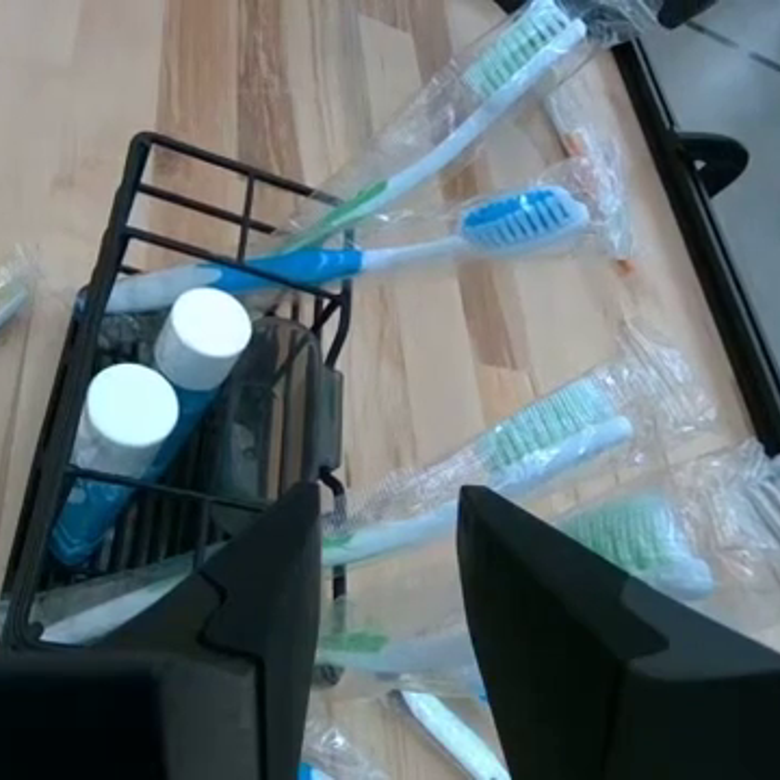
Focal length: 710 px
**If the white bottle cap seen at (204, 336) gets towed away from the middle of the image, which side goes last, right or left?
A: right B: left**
A: right

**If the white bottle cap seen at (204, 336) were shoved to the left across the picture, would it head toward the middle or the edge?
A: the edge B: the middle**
A: the edge

